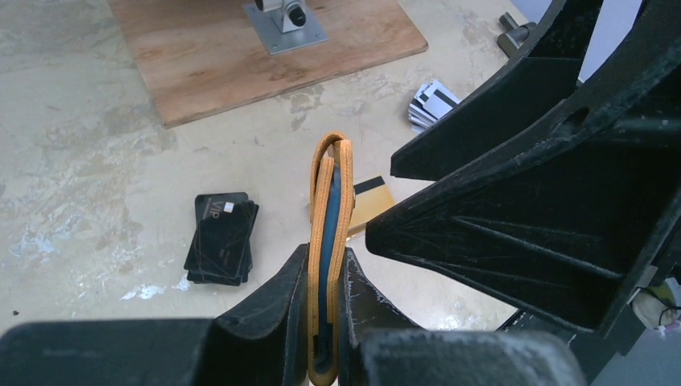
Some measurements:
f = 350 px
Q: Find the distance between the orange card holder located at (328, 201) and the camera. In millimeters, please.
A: about 105 mm
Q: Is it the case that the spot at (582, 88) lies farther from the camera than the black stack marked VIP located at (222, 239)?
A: no
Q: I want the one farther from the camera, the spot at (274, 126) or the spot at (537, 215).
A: the spot at (274, 126)
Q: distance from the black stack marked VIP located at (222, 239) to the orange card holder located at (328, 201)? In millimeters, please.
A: about 292 mm
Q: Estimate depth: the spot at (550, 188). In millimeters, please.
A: about 100 mm
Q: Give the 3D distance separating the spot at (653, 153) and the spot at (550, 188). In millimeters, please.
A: about 24 mm
